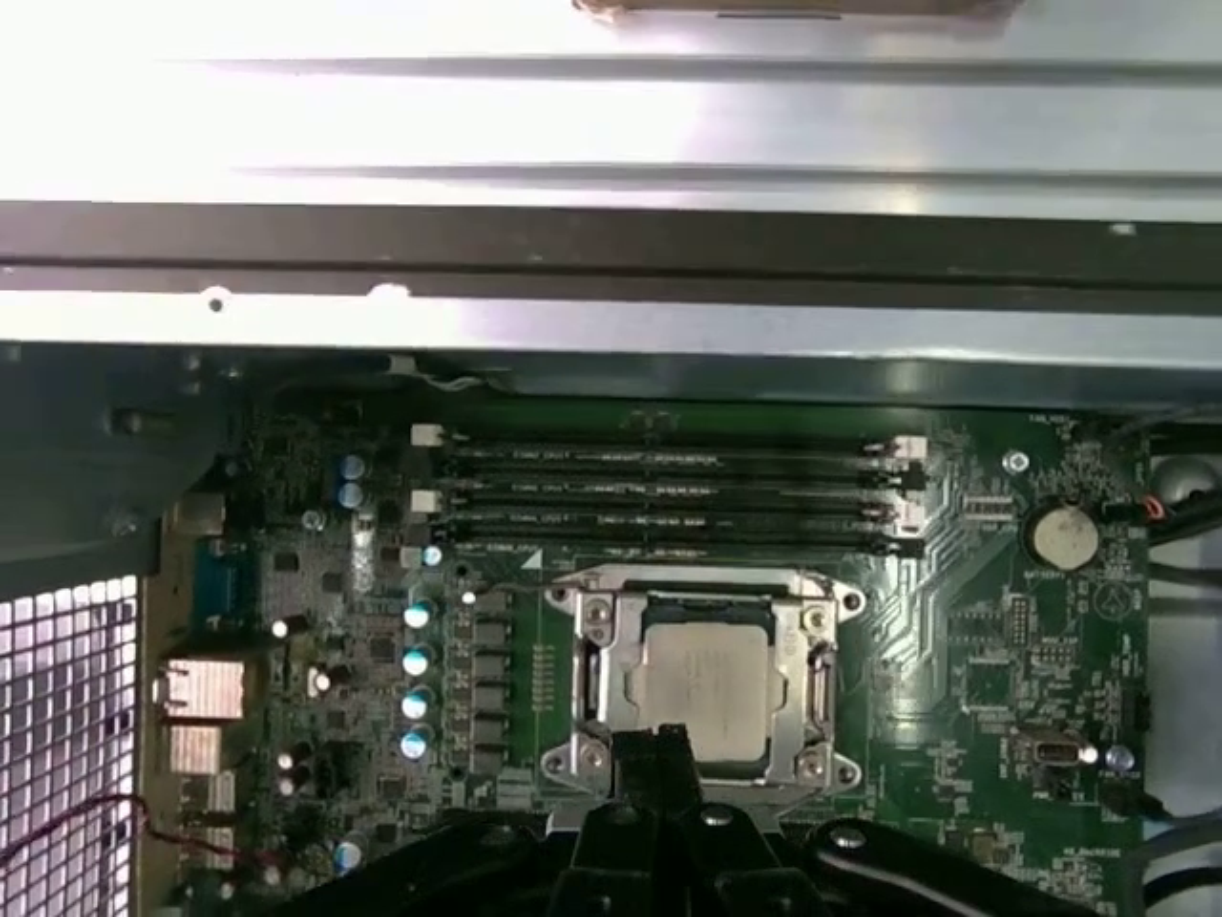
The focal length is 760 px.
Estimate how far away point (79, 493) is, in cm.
16.1
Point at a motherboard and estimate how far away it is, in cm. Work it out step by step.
Location: (881, 606)
Edge pixels: (241, 651), (1144, 651)
Span in the image = 1144 − 241 = 903 px
Real span ≈ 28.5 cm
Depth = focal length × real span / span in the image = 760 × 28.5 / 903 = 24.0 cm
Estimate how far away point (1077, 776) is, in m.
0.242
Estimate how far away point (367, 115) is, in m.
0.272
